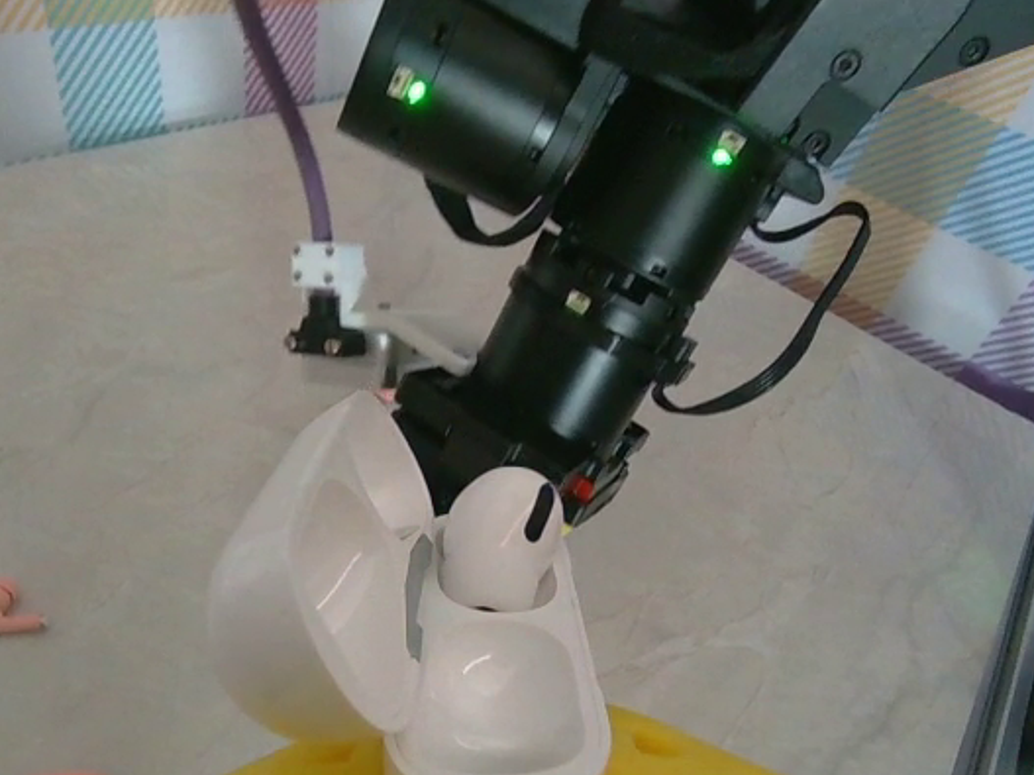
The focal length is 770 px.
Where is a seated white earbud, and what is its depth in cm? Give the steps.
Location: (505, 524)
Edges: (447, 519), (554, 558)
Size in the image = √((554 - 447)² + (558 - 519)²) = 114 px
Real size ≈ 1.4 cm
Depth = focal length × real size / size in the image = 770 × 1.4 / 114 = 9.5 cm
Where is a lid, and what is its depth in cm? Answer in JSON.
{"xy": [309, 622], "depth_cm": 5.9}
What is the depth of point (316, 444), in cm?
8.2
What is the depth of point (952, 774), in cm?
36.3
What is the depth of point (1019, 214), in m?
0.623
